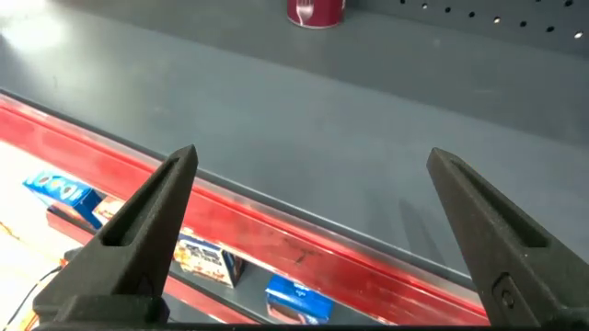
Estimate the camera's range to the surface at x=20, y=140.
245 mm.
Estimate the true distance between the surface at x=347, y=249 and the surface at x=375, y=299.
34 mm.
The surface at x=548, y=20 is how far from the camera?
303 mm.
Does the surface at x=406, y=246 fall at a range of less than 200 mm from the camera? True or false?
True.
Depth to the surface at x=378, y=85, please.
252 mm.
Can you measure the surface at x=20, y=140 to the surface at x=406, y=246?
306 mm.
